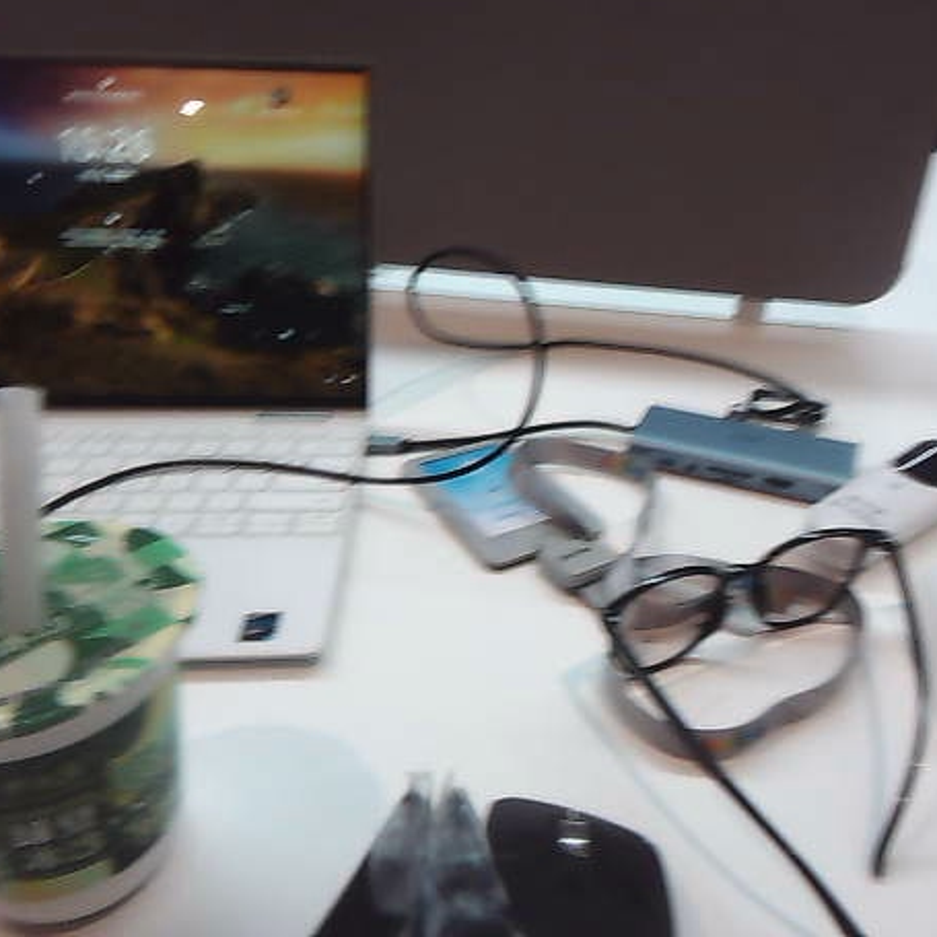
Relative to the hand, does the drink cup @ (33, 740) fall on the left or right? left
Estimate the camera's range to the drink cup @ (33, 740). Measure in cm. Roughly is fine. 22
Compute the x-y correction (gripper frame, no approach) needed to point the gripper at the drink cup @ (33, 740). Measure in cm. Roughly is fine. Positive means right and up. (-10, -9)
